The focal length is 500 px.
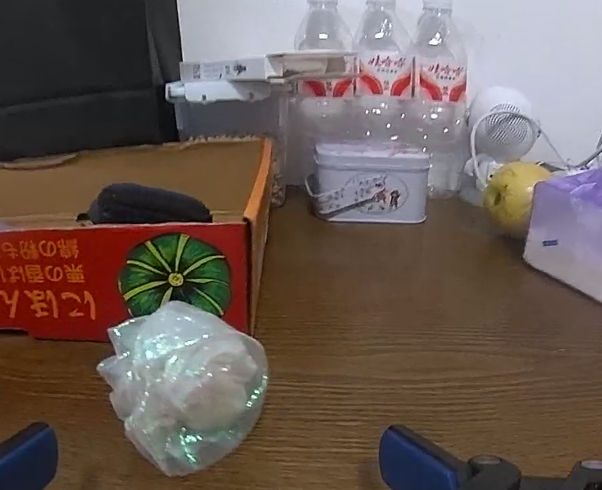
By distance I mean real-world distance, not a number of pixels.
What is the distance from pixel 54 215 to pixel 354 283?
31.7 cm

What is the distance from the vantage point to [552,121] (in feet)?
1.798

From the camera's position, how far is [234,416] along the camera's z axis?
0.593ft

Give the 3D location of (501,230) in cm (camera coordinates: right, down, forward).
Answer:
(19.0, -1.7, 44.3)

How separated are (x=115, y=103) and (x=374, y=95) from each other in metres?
0.256

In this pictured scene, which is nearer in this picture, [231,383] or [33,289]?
[231,383]

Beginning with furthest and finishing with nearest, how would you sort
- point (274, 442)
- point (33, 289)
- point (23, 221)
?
point (23, 221), point (33, 289), point (274, 442)

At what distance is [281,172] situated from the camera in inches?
18.97

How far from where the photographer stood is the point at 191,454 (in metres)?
0.173

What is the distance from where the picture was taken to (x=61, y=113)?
17.35 inches

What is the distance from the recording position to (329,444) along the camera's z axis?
0.646 ft

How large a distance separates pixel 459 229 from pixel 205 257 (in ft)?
0.938

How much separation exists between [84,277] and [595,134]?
60.7 cm

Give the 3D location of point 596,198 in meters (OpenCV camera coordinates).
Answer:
(0.219, -0.041, 0.319)

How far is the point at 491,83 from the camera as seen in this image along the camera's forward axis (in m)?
0.536

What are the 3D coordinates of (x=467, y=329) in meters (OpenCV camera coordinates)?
(0.102, 0.048, 0.286)

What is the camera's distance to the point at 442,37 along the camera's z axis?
0.491 meters

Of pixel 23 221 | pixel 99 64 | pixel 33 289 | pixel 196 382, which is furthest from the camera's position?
pixel 23 221

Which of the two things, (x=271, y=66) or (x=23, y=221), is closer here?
(x=271, y=66)

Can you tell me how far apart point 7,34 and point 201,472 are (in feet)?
1.537

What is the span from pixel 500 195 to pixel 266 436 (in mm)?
313

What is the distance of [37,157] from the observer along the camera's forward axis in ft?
1.458

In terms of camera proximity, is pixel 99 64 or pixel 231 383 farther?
pixel 99 64
